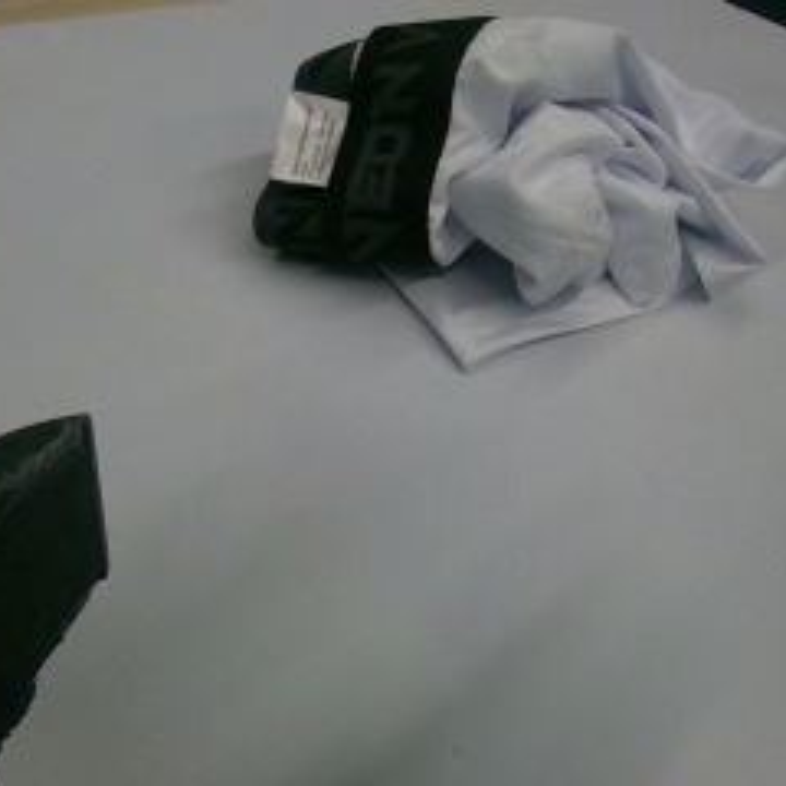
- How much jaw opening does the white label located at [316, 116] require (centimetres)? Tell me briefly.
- Something like 2.0cm.
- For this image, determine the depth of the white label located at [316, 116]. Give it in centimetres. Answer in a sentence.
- The depth is 23.4cm.
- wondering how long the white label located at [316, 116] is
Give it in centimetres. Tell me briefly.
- Roughly 2.9cm at its longest.
